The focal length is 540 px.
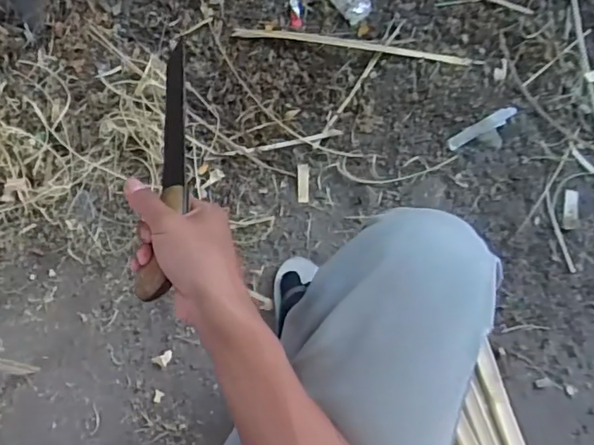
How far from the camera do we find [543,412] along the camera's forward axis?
0.854 meters

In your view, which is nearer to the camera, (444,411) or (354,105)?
(444,411)

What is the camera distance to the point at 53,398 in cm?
75.9

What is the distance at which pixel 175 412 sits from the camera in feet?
2.554

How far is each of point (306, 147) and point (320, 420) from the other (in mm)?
666

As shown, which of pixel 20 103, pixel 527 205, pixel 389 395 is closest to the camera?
pixel 389 395

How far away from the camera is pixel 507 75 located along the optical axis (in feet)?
3.644

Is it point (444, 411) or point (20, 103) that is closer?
point (444, 411)

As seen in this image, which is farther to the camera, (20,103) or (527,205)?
(527,205)

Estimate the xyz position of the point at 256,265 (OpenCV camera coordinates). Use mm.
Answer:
(-70, 71, 886)

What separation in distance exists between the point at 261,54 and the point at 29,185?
0.467 m

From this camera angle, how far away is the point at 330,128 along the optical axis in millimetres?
994

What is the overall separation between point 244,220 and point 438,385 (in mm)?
549

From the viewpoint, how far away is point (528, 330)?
0.893m

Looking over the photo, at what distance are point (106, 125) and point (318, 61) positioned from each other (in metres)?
0.410

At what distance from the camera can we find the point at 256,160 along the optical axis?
0.956 meters

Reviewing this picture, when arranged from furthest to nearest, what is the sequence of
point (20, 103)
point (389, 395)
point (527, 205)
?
point (527, 205) → point (20, 103) → point (389, 395)

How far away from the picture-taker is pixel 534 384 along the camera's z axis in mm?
879

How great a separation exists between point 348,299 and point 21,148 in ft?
2.100

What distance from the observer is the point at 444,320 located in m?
0.401

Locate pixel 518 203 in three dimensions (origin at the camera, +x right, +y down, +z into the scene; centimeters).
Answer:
(37.9, -3.2, 100.5)

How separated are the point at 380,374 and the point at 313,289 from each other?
0.082 metres

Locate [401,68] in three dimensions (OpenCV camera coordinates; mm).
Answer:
(190, -287, 1051)
